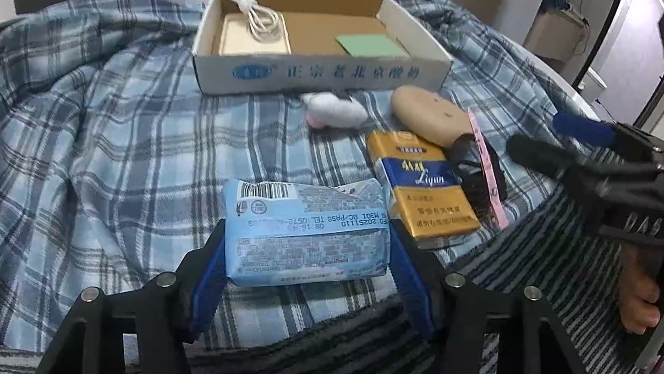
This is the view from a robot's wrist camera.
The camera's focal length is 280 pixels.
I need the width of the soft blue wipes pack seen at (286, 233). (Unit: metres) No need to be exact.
Approx. 0.04 metres
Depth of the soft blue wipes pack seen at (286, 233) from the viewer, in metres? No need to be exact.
Approx. 0.10 metres
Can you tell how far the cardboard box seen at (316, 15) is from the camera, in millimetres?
Approx. 359 millimetres
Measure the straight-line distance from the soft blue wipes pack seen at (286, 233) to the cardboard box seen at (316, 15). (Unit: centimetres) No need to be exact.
Approx. 34 centimetres
